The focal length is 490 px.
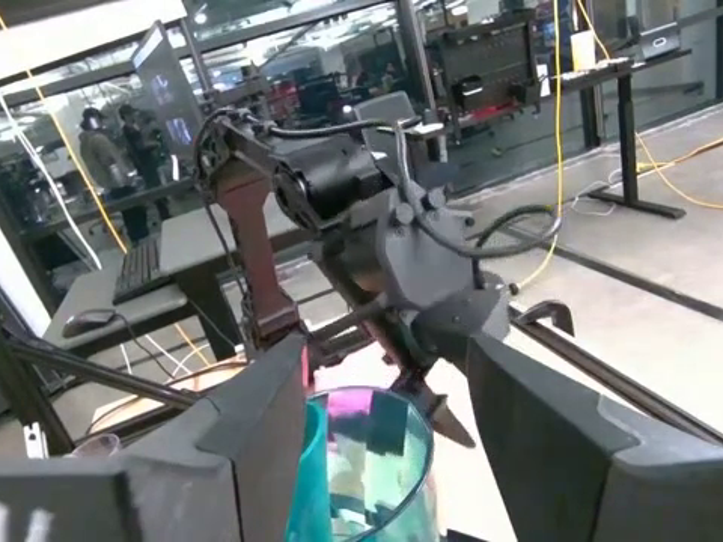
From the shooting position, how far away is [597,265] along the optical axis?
283.2 centimetres

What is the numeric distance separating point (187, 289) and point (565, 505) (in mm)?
1213

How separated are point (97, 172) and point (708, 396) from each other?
3.953 metres

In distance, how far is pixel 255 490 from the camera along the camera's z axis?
66 mm

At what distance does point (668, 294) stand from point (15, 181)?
4.290m

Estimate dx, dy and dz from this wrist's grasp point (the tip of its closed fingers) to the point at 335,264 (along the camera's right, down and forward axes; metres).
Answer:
(-0.029, -0.024, 0.288)

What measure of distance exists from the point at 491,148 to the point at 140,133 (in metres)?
3.040

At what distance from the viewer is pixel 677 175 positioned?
12.237ft

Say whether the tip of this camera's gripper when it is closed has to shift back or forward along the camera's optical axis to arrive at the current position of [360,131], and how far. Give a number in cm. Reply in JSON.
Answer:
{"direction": "forward", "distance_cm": 30.8}

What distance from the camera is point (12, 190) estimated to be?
3561 mm

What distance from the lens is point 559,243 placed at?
3.230m

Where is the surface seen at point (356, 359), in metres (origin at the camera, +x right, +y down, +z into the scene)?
(-0.010, 0.143, 0.797)

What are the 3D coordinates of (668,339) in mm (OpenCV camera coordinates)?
(1287, 289, 2087)

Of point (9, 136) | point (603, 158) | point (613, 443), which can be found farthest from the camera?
point (603, 158)

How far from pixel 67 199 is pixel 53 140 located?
0.438 metres

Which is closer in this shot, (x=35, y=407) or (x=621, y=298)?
(x=35, y=407)

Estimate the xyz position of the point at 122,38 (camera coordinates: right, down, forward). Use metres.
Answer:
(-1.738, -1.690, 3.487)

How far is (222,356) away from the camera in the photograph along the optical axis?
122.4 cm

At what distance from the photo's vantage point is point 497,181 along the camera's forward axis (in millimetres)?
4700

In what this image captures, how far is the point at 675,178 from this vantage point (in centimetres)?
367.8

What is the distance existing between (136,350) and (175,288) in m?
2.107

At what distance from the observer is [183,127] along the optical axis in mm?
1350

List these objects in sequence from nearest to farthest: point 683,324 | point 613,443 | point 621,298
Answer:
1. point 613,443
2. point 683,324
3. point 621,298

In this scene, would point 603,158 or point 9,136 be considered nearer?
point 9,136

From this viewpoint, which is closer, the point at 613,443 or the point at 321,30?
the point at 613,443

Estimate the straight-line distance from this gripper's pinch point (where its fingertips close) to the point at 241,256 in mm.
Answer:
580

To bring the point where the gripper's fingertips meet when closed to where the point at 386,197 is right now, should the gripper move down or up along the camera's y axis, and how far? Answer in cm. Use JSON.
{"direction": "up", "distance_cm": 7.1}
